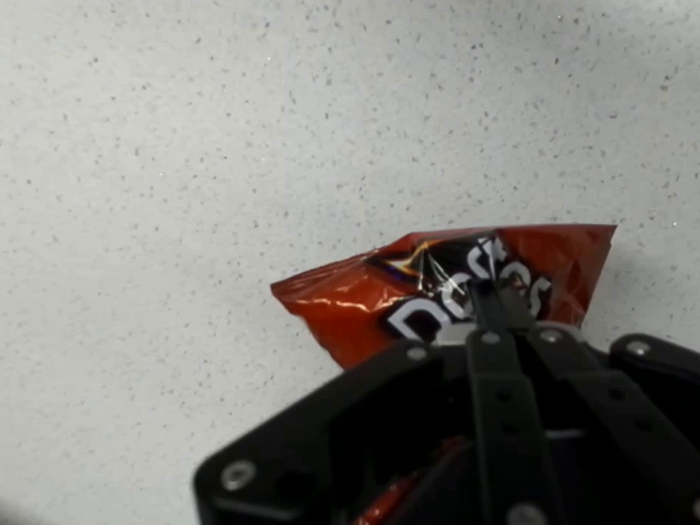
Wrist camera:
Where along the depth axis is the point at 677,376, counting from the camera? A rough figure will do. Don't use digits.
one hundred five millimetres
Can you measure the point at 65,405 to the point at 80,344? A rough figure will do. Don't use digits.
fifty-seven millimetres
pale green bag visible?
no
